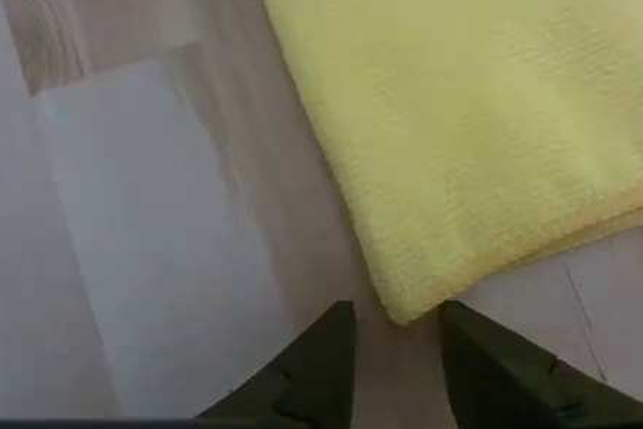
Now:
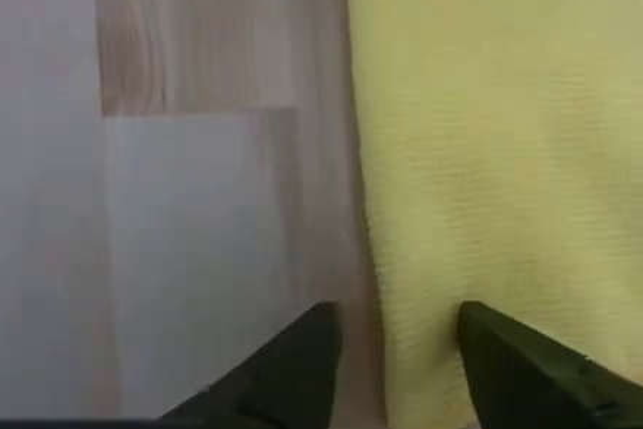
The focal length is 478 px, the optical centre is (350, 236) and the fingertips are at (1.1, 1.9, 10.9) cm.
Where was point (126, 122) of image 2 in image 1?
[52, 93]
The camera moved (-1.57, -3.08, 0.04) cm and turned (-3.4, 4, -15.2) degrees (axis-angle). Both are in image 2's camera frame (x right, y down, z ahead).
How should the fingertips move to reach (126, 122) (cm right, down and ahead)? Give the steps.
Same point in image 1: (52, 93)
Lens distortion: small
Corrected for the turn = (52, 93) rotated by (3.4, -4, 15.2) degrees = (52, -29)
Parallax in y = -29 − 122 = -151 px
Pixels from centre = -29 − 236 = -265 px
Depth = (focal length × move down − pixels from centre × move ahead) ÷ parallax = (478 × (-3.08) − (-265) × 0.04) ÷ (-151) = (-1472.24 − (-10.6)) ÷ (-151) = -1461.64 ÷ (-151) = 9.7 cm
Right of the camera = (x − centre x) × depth ÷ focal length = (126 − 350) × 9.7 ÷ 478 = -4.5 cm
Down from the camera = (y − centre y) × depth ÷ focal length = (122 − 236) × 9.7 ÷ 478 = -2.3 cm
From the fingertips = (right, down, depth) − fingertips = (-4.5, -2.3, 9.7) − (1.1, 1.9, 10.9) = (-5.6, -4.2, -1.2) cm
Would the fingertips close on that exact spot? no
